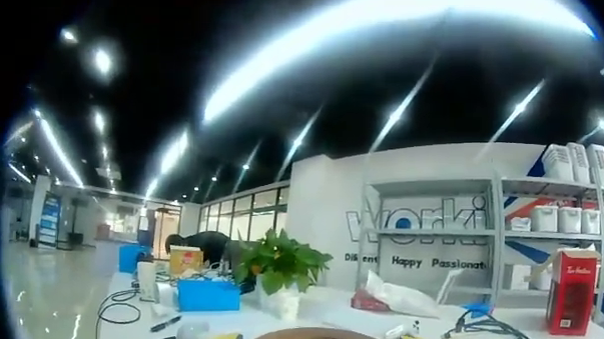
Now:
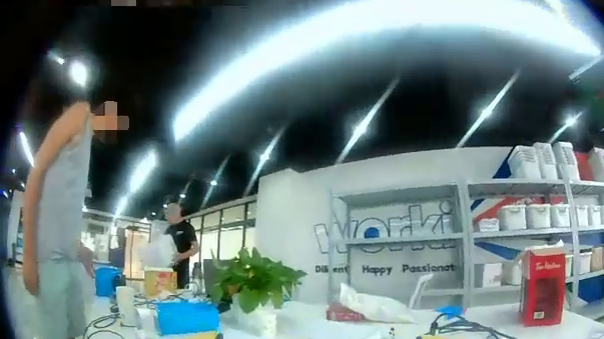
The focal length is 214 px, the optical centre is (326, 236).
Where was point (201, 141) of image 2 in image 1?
[233, 126]
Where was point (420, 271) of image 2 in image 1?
[449, 266]
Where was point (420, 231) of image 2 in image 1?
[451, 225]
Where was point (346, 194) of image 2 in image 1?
[379, 182]
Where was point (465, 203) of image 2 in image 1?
[498, 199]
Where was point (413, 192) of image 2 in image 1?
[446, 184]
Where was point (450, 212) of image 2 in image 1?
[482, 208]
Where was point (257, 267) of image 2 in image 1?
[284, 248]
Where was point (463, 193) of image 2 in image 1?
[496, 188]
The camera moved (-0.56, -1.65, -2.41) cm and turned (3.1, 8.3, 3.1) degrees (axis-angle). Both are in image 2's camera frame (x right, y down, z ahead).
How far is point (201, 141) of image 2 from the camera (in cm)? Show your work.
Same point in image 1: (233, 126)
Lens distortion: too large to triangulate
Depth by eye ≈ 274.3 cm
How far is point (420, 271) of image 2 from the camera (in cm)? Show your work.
Same point in image 1: (449, 266)
Lens distortion: too large to triangulate
Depth by eye ≈ 249.5 cm
